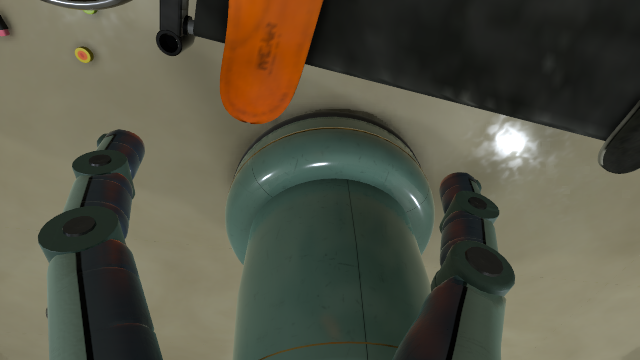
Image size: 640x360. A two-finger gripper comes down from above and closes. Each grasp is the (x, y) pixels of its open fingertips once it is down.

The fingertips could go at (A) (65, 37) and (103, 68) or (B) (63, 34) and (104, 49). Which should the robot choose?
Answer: A

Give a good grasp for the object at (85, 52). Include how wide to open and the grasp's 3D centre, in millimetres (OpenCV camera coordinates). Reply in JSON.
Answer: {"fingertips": [[73, 40], [94, 67]], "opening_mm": 54, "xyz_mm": [-463, -246, 599]}

